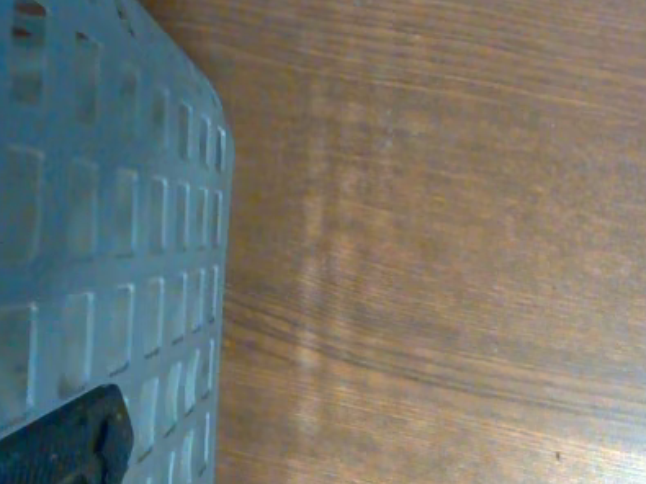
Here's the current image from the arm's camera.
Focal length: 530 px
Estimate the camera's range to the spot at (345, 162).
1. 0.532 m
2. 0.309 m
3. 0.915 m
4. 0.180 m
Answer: 2. 0.309 m
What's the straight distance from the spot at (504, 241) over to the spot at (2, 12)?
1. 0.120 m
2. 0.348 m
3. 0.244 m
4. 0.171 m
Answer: 3. 0.244 m
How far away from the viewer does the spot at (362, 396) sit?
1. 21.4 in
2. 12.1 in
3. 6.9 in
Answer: 2. 12.1 in
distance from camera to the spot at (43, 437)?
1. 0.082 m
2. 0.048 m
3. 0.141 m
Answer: 1. 0.082 m
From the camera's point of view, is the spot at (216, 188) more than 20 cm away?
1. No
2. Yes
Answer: 2. Yes
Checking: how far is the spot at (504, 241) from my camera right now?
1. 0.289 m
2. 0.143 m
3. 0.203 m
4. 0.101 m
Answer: 1. 0.289 m
